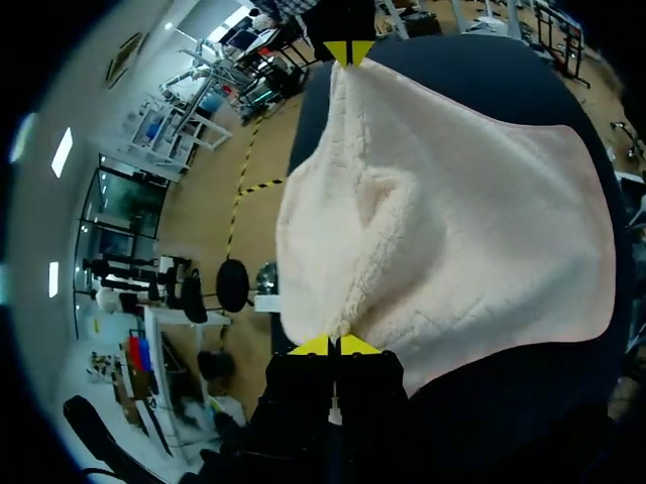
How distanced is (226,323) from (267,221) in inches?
34.28

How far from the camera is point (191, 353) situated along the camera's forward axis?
5.972 feet

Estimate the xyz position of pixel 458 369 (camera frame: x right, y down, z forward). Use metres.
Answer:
(0.164, 0.154, 0.208)

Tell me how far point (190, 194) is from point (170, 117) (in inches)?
61.42

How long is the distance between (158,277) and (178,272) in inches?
10.63

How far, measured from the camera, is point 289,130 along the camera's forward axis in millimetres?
1607

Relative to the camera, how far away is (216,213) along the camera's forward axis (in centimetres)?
193.9

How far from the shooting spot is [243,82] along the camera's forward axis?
1653 millimetres

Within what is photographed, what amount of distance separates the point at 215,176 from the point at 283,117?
1.079m

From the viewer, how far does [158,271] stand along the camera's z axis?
1.938m

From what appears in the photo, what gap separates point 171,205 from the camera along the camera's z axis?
2.981 meters

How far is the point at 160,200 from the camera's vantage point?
10.851 feet

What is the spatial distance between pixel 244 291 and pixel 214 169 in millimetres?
1944

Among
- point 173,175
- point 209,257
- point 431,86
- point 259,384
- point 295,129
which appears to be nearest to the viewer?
point 431,86

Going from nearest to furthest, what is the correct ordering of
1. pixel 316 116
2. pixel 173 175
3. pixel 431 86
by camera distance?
pixel 431 86, pixel 316 116, pixel 173 175

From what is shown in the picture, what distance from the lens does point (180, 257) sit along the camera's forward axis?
210.7cm

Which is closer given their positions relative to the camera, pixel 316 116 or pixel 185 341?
pixel 316 116

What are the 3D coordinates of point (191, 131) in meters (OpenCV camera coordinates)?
(-2.499, -2.111, 2.769)

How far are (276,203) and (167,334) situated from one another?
8.832 ft

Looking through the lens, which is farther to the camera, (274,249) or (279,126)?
(279,126)

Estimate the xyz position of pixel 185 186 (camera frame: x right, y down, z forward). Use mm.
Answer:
(-2325, -1016, 2713)

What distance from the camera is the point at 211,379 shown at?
4.144ft

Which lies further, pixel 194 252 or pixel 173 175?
pixel 173 175
